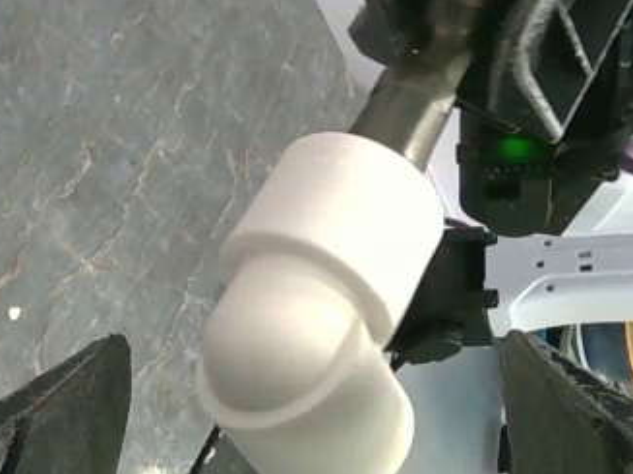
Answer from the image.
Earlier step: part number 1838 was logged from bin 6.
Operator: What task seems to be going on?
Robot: handling or fitting a pipe elbow
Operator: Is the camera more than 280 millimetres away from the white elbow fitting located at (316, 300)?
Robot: No
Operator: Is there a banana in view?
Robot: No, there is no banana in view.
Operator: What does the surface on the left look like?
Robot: grey, marble-like with pale veins
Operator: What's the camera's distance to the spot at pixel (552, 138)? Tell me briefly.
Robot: It's 226 millimetres away.
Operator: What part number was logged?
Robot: part number 1838
